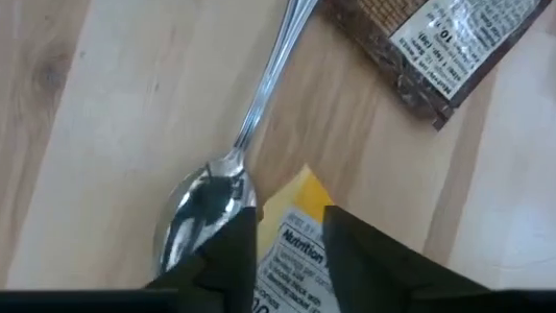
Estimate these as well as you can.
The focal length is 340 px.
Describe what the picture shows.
A shiny metal spoon lies on a light wooden surface near a brown packet and a yellow packet with printed labels, with black gripper fingers at the bottom edge.
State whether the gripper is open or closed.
The gripper is open, with a gap between its fingers.
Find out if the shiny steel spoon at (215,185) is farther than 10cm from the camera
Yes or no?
Yes
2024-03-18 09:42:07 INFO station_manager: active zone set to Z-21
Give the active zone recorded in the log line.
Z-21
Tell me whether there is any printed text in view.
Yes, there is printed text in view.
